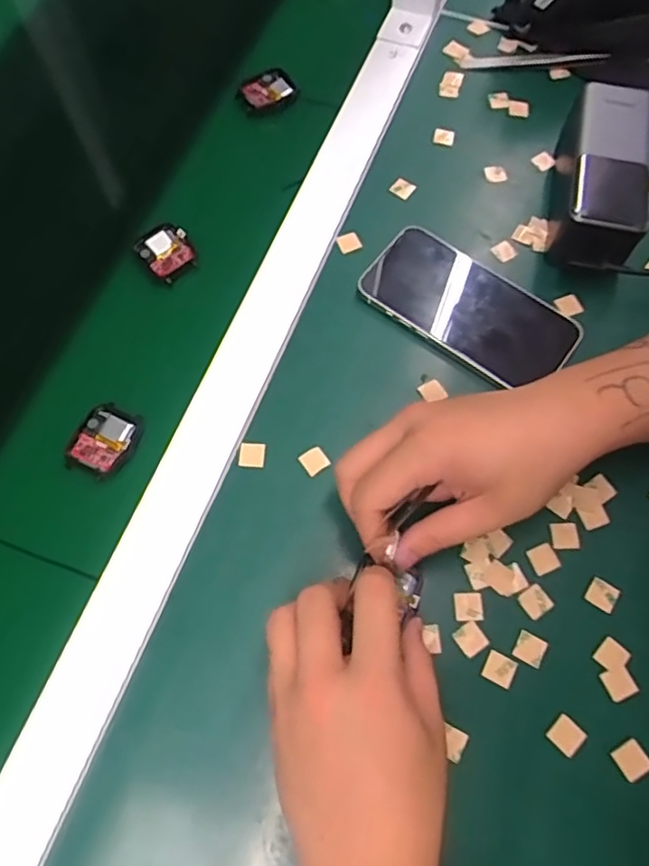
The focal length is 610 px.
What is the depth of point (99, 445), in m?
0.380
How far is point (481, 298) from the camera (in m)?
0.411
